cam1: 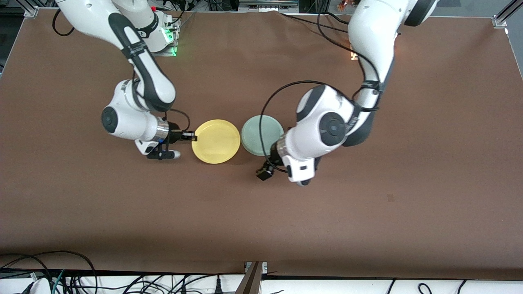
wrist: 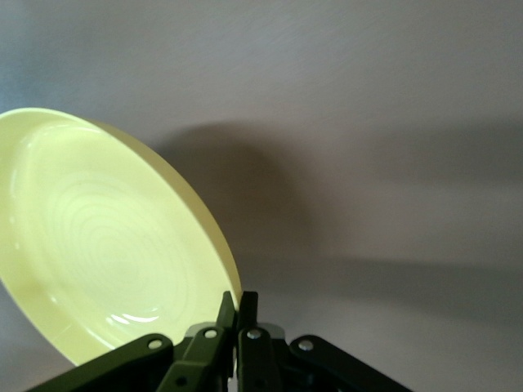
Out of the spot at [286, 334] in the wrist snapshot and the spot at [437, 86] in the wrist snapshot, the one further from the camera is the spot at [286, 334] in the wrist snapshot.
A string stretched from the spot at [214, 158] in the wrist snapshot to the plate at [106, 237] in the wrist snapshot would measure 3 inches.
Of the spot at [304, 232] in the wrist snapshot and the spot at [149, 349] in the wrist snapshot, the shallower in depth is the spot at [149, 349] in the wrist snapshot.
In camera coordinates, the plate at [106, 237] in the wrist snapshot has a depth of 7 inches.
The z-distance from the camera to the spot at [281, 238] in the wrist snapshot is 8 inches.
